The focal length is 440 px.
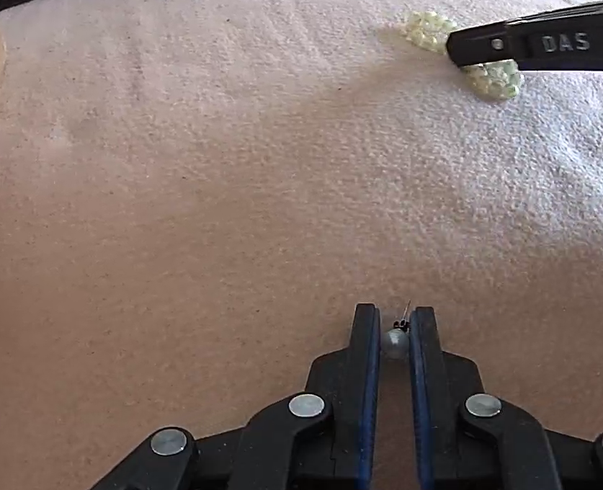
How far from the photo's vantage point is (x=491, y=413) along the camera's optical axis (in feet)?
0.244

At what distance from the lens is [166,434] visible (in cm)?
7.8

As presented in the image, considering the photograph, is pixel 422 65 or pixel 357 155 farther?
pixel 422 65

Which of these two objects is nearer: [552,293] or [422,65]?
[552,293]

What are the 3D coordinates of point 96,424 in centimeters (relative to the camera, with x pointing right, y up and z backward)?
(-6.3, -5.3, -11.5)

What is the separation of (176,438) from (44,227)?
0.376 feet

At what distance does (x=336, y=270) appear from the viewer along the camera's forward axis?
0.466 ft

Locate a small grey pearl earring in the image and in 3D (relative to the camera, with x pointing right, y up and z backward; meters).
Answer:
(392, 339), at (0.025, -0.027, -0.123)

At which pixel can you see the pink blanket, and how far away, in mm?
(245, 156), 169 mm

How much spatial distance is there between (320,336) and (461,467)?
6.7cm

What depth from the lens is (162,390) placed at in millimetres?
121

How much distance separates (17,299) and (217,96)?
4.80 inches

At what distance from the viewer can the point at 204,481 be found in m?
0.073

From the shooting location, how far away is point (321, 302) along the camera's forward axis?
0.136 metres

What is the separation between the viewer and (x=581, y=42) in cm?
10.7

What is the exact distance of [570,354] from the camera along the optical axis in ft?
0.402

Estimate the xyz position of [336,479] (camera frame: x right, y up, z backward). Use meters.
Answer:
(0.004, -0.041, -0.070)

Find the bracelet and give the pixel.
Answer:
(493,80)

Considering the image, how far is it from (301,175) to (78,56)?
16.3 cm

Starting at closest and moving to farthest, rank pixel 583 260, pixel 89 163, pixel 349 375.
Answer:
pixel 349 375 < pixel 583 260 < pixel 89 163
